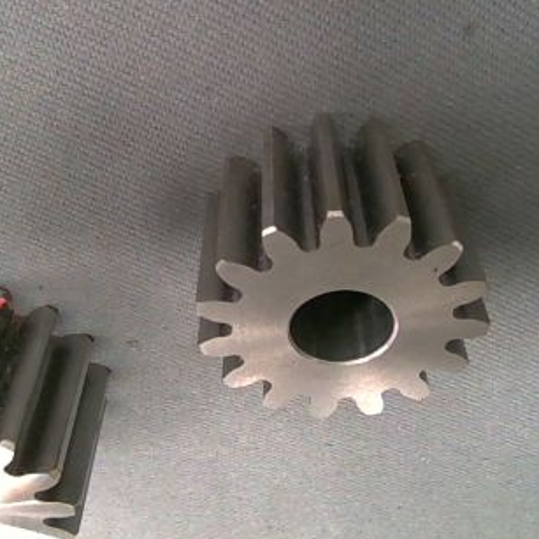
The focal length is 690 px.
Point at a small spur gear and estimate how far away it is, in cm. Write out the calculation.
Pixel: (322, 318)
Edges: (327, 116), (348, 398)
Size in pixels = √((348 − 327)² + (398 − 116)²) = 283 px
Real size ≈ 4.4 cm
Depth = focal length × real size ÷ size in pixels = 690 × 4.4 ÷ 283 = 10.7 cm
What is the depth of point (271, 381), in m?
0.106
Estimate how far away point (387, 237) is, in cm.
9.0
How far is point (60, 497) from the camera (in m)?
0.122
